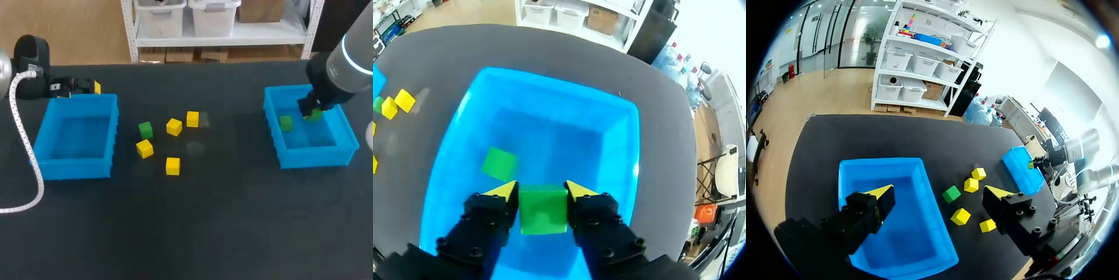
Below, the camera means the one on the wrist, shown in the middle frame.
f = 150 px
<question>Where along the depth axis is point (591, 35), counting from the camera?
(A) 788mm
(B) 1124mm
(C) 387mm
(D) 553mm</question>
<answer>B</answer>
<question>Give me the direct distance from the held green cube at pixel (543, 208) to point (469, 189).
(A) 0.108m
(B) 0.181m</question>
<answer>A</answer>
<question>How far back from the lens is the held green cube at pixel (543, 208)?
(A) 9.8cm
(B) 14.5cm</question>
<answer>A</answer>
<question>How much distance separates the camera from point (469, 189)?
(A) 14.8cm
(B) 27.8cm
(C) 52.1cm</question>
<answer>A</answer>
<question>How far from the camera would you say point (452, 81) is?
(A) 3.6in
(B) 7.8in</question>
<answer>B</answer>
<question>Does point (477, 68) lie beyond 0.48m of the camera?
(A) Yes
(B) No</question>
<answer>B</answer>
